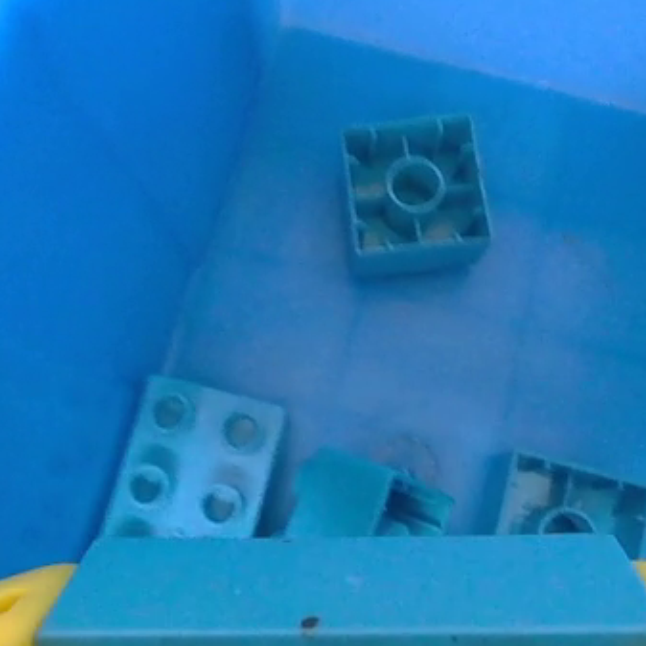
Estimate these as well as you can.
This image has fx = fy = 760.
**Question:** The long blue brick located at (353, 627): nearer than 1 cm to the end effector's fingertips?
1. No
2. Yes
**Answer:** 1

